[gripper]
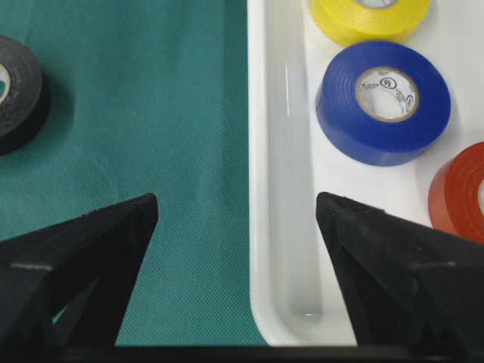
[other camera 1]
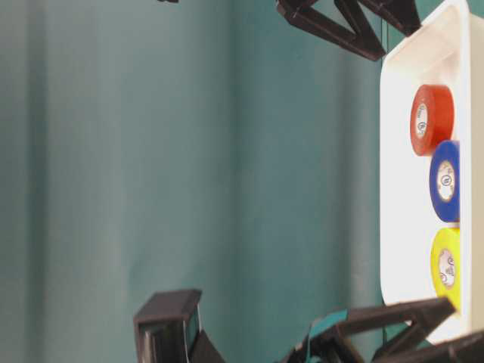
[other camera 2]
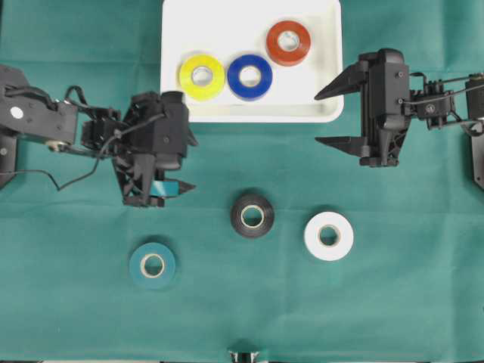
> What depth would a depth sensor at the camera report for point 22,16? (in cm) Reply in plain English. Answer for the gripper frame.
The camera depth at point 22,16 is 30.4 centimetres.
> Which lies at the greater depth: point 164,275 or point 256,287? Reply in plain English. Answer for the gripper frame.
Of point 164,275 and point 256,287, the one with the larger depth is point 164,275.
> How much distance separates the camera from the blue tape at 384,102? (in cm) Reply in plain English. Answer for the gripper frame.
The blue tape at 384,102 sits 29.9 centimetres from the camera.
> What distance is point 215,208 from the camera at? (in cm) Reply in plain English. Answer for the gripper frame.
The distance between the lens and point 215,208 is 26.8 centimetres.
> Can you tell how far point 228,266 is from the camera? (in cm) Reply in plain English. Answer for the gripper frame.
The camera depth at point 228,266 is 25.7 centimetres.
